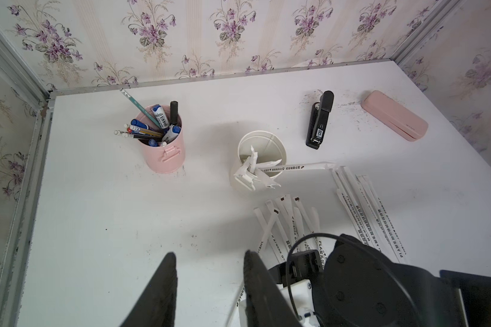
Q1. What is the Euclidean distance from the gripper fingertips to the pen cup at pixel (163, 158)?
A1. 31.3 centimetres.

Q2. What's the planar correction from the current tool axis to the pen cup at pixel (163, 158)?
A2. 9.9 centimetres to the left, 10.6 centimetres down.

